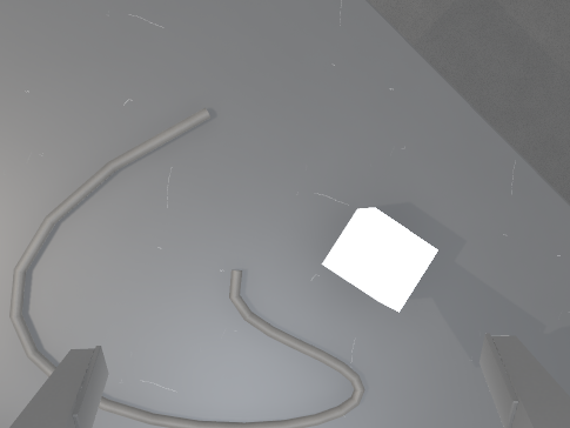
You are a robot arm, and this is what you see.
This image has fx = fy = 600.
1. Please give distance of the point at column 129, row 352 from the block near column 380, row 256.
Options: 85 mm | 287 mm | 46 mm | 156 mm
156 mm
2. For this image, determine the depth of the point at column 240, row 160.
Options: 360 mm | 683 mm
360 mm
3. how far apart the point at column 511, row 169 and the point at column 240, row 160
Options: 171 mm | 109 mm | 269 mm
171 mm
